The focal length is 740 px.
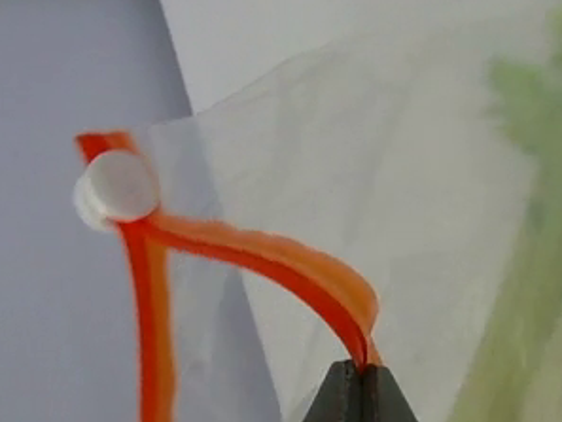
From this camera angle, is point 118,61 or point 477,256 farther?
point 118,61

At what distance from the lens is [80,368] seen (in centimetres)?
81.3

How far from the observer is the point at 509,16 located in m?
0.430

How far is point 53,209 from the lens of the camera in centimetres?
84.1

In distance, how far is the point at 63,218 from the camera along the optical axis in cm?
84.2

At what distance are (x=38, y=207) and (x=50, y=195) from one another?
18mm

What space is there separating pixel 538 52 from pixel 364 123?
168mm

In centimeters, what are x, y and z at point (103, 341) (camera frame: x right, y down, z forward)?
(-19.3, 14.4, 82.9)

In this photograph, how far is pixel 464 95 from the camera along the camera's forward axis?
1.556ft

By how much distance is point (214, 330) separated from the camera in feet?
2.864

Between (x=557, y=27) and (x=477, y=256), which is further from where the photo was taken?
(x=477, y=256)

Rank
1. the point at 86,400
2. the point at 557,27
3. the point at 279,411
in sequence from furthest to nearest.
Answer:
the point at 279,411 → the point at 86,400 → the point at 557,27

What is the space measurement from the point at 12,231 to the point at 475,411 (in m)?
0.548

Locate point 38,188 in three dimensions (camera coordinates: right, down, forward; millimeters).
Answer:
(-259, -22, 839)

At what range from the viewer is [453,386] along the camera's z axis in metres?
0.482

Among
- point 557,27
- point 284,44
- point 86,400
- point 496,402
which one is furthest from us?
point 86,400

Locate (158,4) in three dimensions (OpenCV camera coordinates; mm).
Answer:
(-146, -247, 948)

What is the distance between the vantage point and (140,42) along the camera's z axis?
0.927 m

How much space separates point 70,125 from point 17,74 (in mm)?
75

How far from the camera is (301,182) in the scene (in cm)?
60.3

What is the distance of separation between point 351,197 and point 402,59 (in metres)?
0.108

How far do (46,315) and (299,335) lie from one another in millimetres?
270

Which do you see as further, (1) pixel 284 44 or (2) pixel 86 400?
(2) pixel 86 400
